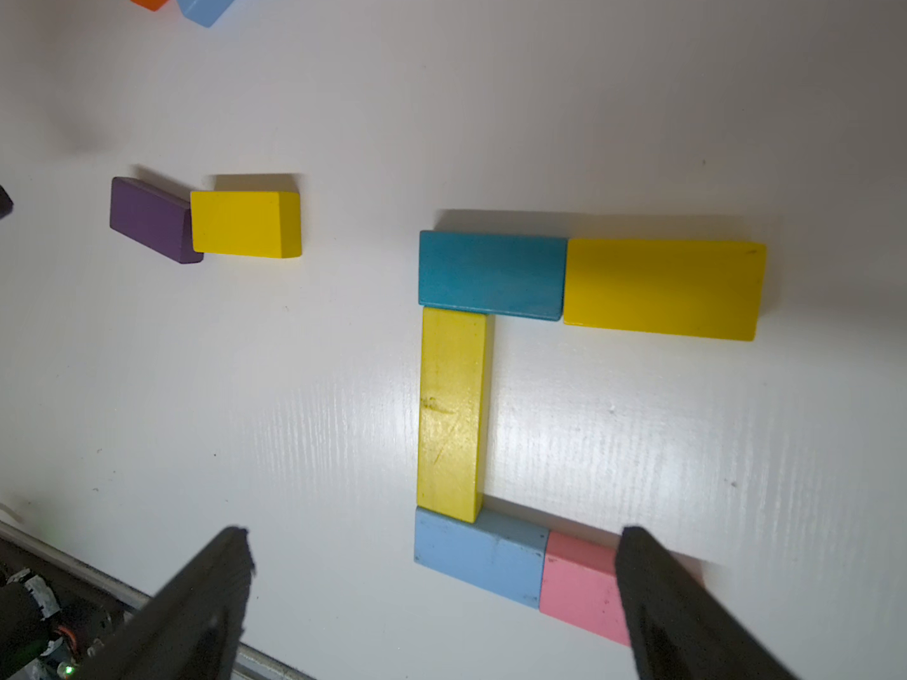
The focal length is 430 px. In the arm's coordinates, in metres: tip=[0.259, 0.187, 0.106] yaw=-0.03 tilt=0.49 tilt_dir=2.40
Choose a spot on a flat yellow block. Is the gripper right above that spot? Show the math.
Flat yellow block: pixel (664, 287)
Spot straight below the gripper: (513, 406)
Gap right in the image: about 0.052 m
Gap up in the image: about 0.052 m
Image right, in the arm's axes = (cos(yaw), sin(yaw)) = (cos(-0.03), sin(-0.03)) = (1.000, -0.030)
Image up, in the arm's axes = (-sin(yaw), cos(yaw)) = (0.030, 1.000)
Move = gap right * image right + gap up * image up = 0.052 * (1.000, -0.030) + 0.052 * (0.030, 1.000) = (0.054, 0.050) m
Goal = tip + move = (0.259, 0.187) + (0.054, 0.050) = (0.313, 0.237) m
Length of the move = sqrt(0.054^2 + 0.050^2) = 0.074 m
Lined up (within 0.02 m)? 0.074 >= 0.02, so no
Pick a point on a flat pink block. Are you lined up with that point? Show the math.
Flat pink block: pixel (578, 583)
Spot straight below the gripper: (513, 406)
Gap right in the image: about 0.032 m
Gap up in the image: about -0.061 m
Image right, in the arm's axes = (cos(yaw), sin(yaw)) = (cos(-0.03), sin(-0.03)) = (1.000, -0.030)
Image up, in the arm's axes = (-sin(yaw), cos(yaw)) = (0.030, 1.000)
Move = gap right * image right + gap up * image up = 0.032 * (1.000, -0.030) + (-0.061) * (0.030, 1.000) = (0.030, -0.062) m
Goal = tip + move = (0.259, 0.187) + (0.030, -0.062) = (0.289, 0.125) m
Length of the move = sqrt(0.030^2 + (-0.062)^2) = 0.069 m
Lined up (within 0.02 m)? 0.069 >= 0.02, so no
